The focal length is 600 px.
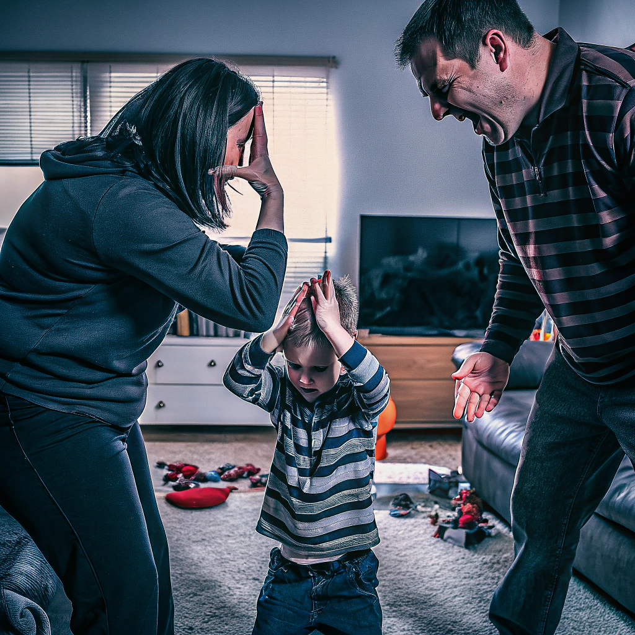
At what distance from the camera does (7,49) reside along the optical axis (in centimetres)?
381

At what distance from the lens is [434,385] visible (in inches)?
137

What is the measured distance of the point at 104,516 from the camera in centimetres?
95

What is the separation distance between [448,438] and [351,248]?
136 centimetres

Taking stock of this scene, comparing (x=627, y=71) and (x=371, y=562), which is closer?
(x=627, y=71)

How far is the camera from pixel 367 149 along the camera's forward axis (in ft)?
12.7

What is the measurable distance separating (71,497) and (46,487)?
41 mm

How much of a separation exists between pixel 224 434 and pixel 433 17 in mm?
2955

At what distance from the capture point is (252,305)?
986 mm

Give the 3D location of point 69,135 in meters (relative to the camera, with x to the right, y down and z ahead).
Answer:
(-1.61, -1.18, 3.86)

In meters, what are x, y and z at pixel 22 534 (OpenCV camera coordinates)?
(-0.59, 0.43, 1.19)

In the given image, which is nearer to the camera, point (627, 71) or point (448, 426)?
point (627, 71)

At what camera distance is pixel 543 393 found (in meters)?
1.26

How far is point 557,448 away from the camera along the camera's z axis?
48.0 inches

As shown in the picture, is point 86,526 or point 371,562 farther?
point 371,562

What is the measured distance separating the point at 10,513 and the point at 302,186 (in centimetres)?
311

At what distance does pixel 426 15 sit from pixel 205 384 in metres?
2.83

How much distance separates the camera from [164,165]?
0.99 metres

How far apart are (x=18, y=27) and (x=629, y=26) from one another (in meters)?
3.62

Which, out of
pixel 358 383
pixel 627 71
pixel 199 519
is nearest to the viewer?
pixel 627 71

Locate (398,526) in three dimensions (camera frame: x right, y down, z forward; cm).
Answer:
(31, 80, 227)

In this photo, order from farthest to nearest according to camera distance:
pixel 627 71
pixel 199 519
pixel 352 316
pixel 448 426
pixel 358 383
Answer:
pixel 448 426, pixel 199 519, pixel 352 316, pixel 358 383, pixel 627 71

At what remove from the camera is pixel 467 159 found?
3906mm
